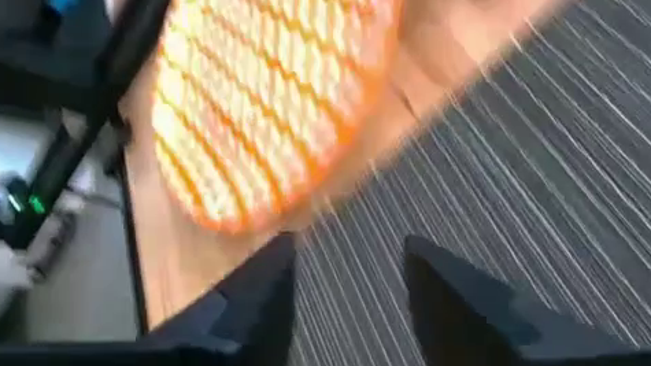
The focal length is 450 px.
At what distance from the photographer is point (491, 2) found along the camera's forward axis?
16.6cm

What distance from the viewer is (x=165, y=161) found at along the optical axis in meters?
0.286

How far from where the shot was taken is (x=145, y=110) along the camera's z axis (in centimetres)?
38.0

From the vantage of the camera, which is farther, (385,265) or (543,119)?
(385,265)

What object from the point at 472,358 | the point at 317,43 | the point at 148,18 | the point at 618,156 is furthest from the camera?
the point at 148,18

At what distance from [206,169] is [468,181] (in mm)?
161

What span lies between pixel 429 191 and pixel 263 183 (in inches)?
3.62

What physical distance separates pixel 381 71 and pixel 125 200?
280 millimetres

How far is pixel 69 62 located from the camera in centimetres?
36.7

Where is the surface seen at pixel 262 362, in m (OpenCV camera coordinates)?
(-0.009, 0.027, 0.066)

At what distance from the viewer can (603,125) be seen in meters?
0.134

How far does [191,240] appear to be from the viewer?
29.5 centimetres

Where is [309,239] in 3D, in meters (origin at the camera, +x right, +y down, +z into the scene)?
(-0.008, 0.027, 0.215)

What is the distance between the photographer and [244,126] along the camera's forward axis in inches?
9.99

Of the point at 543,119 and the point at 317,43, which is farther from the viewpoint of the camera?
the point at 317,43

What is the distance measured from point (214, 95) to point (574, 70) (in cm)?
20.5

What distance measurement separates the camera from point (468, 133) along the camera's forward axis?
0.164 meters
